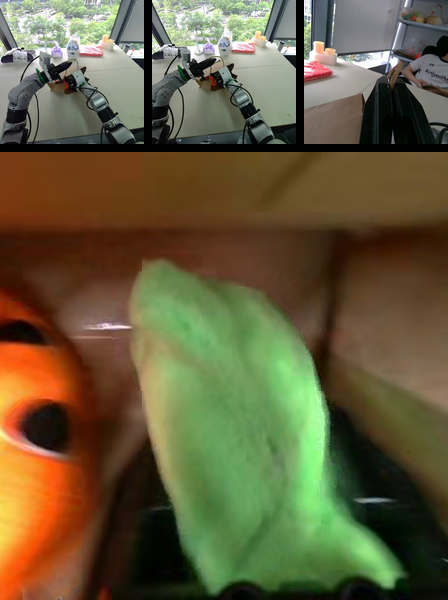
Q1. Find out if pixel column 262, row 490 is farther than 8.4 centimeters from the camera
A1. No.

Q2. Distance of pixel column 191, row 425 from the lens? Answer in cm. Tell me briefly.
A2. Close to 6.3 centimeters.

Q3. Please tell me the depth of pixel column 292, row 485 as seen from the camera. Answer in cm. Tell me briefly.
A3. Maybe 6.2 centimeters.

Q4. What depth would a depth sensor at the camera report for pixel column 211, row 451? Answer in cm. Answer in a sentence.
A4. The camera is 6.2 centimeters from pixel column 211, row 451.

